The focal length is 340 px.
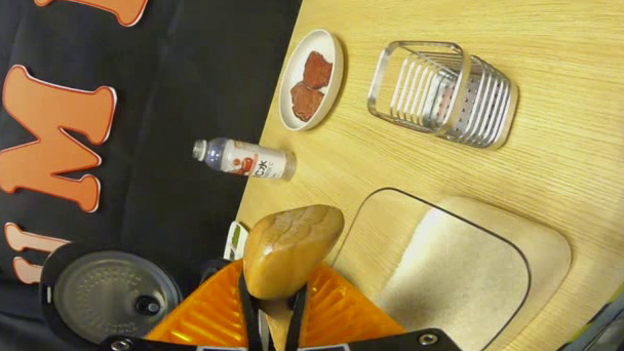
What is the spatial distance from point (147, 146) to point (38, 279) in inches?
27.45

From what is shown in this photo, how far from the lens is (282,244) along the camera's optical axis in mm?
105

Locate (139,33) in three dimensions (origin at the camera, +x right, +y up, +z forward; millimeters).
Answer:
(-401, 364, 620)

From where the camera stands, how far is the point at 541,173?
0.251 metres

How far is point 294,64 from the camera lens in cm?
68.2

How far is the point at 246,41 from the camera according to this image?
2.428ft

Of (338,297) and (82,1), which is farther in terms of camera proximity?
(82,1)

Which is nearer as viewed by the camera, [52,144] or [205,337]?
[205,337]

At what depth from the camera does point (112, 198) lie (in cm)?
75.9

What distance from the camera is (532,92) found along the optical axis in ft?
0.853

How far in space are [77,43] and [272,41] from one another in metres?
0.497

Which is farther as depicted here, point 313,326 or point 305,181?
point 305,181

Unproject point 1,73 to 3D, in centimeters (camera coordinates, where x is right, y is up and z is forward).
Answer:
(-74.6, 23.3, 48.7)

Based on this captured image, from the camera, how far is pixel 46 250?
0.727 metres

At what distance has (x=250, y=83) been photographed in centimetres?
79.4

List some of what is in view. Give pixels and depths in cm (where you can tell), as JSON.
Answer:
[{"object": "light brown wooden spoon", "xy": [291, 251], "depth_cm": 10.6}, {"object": "pale wooden table", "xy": [563, 0]}, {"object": "red label", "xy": [246, 163], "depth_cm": 58.4}, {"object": "dark round rice cooker lid", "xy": [110, 297], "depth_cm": 40.1}, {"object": "metal wire chopstick holder", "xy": [442, 93]}]

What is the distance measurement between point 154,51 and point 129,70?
0.079 meters

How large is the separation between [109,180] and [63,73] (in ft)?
1.088
